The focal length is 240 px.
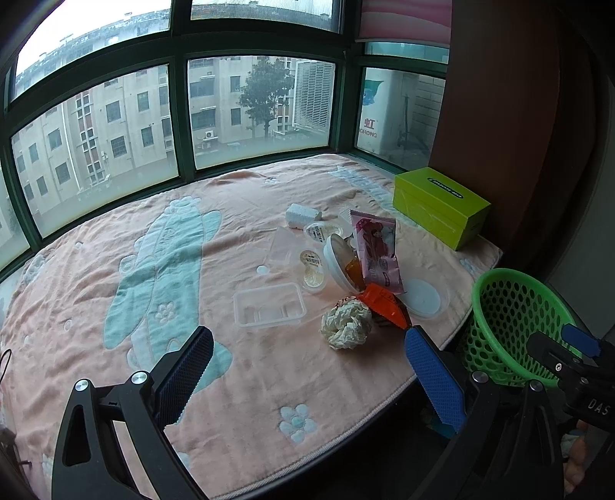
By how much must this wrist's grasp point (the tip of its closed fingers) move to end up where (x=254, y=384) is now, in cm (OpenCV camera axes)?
(-5.9, 10.3, 10.6)

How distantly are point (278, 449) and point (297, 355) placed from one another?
117 millimetres

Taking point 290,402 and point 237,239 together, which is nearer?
point 290,402

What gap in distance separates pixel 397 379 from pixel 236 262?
0.304 m

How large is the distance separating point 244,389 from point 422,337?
8.37 inches

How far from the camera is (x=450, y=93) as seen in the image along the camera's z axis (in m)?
0.398

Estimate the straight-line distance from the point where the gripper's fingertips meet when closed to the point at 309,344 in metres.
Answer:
0.165

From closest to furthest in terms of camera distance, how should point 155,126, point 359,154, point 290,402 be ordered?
point 290,402
point 155,126
point 359,154

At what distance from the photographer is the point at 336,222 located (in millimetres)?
493

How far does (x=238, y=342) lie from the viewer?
277mm

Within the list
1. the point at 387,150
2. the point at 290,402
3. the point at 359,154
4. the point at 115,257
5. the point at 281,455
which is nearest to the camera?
the point at 281,455

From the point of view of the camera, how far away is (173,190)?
60.1cm

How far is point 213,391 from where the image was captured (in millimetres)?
224

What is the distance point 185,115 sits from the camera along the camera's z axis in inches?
20.40

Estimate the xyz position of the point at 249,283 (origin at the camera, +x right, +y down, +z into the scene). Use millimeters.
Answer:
(-87, 34, 354)

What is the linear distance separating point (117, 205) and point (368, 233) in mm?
711

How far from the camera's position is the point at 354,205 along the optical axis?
55.5 centimetres

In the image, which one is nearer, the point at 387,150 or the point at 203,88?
the point at 203,88

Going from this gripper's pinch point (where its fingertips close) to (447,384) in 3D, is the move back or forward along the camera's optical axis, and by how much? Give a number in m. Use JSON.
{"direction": "back", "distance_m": 0.064}

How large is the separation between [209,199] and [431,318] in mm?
560

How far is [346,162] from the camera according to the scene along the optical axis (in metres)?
0.812

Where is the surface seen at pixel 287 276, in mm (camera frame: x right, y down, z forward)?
(-30, 24, 368)

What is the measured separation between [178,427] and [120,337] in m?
0.168

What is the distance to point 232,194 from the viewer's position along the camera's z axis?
0.582 meters

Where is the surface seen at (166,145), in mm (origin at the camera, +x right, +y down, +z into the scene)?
(-427, -352, 562)

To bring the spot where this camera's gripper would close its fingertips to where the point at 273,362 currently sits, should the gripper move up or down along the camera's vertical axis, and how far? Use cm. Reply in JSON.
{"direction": "down", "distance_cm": 8.4}

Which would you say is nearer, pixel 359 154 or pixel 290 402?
pixel 290 402
